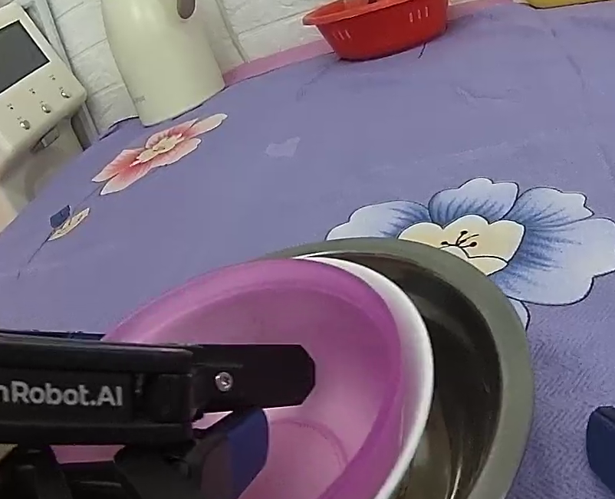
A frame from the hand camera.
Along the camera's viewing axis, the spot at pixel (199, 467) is 0.099 m out.
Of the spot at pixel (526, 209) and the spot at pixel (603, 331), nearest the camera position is the spot at pixel (603, 331).
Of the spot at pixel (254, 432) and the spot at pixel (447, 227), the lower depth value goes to the spot at pixel (254, 432).
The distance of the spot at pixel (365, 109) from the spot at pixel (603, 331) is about 0.320 m.
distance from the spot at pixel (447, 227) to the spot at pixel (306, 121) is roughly 0.254 m
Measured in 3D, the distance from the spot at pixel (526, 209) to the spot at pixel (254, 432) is 0.176 m.
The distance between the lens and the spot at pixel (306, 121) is 0.485 m.
